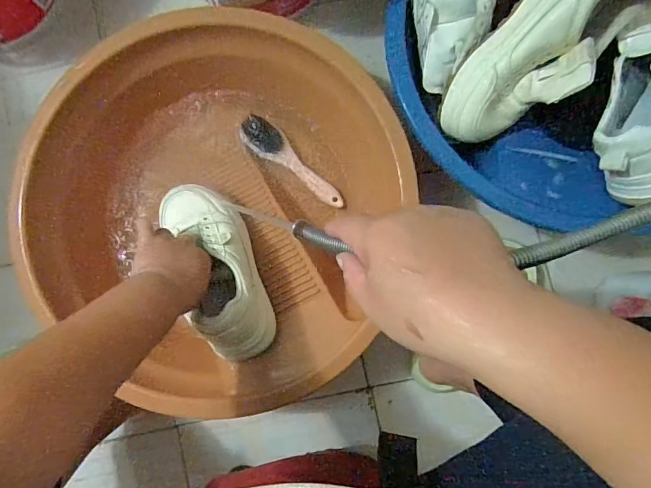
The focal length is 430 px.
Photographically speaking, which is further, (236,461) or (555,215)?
(236,461)

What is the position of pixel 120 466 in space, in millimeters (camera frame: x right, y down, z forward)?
(-321, 349, 643)

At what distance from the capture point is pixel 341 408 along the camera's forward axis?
2.190ft

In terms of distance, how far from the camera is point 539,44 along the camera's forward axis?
47.7cm

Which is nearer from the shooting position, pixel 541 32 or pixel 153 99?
pixel 541 32

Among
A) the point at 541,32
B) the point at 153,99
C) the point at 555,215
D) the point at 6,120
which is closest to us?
the point at 541,32

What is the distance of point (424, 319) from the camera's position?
0.210 metres

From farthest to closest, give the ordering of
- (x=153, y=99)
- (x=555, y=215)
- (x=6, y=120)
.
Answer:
(x=6, y=120), (x=153, y=99), (x=555, y=215)

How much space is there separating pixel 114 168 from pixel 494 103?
0.514 meters

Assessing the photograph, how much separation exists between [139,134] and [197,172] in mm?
99

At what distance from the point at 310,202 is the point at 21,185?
0.383m

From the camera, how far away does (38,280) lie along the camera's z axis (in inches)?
19.98

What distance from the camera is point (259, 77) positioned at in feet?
2.035

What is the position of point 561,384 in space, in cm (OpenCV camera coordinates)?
(10.4, 6.2, 20.0)

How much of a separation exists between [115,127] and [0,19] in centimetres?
25.2

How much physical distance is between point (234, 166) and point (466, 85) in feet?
1.098

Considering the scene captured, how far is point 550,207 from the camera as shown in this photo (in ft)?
1.806

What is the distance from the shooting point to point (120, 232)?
621mm

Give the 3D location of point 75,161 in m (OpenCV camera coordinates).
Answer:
(-0.341, -0.113, 0.555)

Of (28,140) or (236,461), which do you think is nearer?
(28,140)

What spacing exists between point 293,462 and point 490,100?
0.528 meters

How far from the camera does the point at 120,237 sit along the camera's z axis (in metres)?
0.622

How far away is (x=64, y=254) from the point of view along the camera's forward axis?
0.541 m
